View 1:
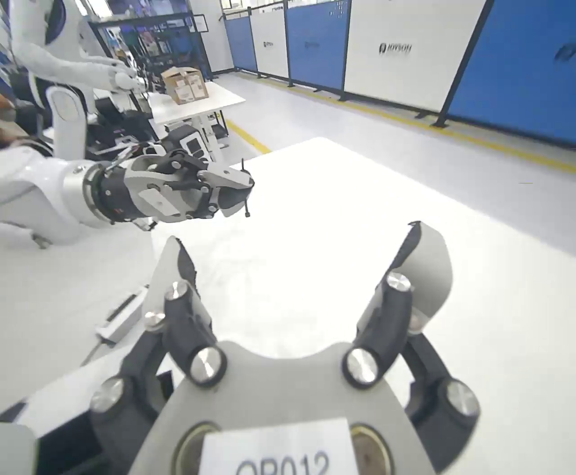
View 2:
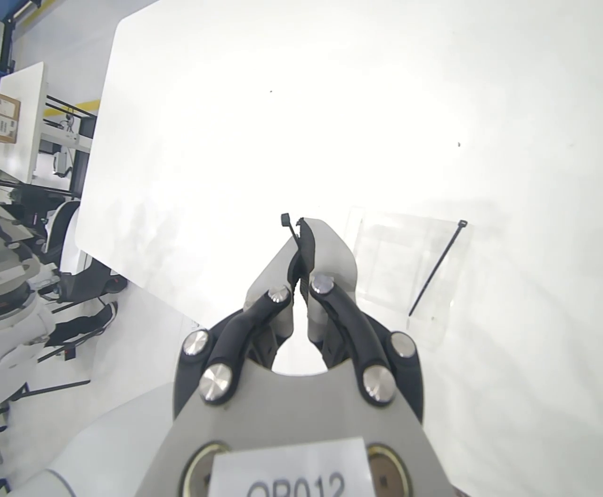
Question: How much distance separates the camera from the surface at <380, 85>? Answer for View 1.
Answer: Approx. 88.8 inches

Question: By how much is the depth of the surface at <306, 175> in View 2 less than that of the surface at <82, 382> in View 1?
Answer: 11.3 inches

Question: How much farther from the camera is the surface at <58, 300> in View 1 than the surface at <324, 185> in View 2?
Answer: 35.7 inches

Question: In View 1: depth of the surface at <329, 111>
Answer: Approx. 96.1 inches

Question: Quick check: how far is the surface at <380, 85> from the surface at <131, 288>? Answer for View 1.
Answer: Approx. 116.0 inches

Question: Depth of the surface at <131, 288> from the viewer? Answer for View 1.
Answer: Approx. 45.6 inches

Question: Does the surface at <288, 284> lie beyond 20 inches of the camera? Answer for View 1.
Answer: No

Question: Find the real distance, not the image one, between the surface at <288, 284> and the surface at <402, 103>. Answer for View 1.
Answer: Approx. 103.0 inches

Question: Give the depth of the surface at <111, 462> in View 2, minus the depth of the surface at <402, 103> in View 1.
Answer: -73.5 inches

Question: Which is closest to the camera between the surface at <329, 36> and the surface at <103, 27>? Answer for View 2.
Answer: The surface at <329, 36>

